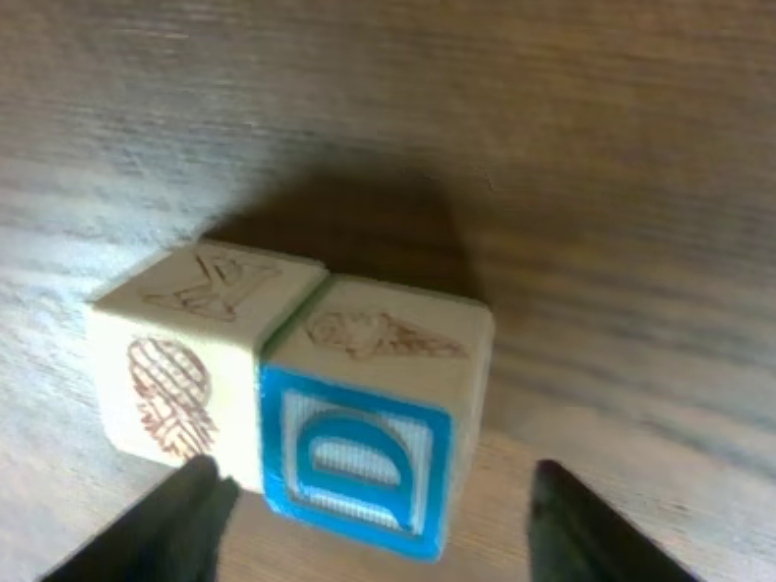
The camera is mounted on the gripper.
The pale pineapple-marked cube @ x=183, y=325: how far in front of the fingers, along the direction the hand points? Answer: approximately 0.011m
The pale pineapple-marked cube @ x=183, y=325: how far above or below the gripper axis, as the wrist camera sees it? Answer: 0.022m up
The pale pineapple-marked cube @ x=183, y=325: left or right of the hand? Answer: left
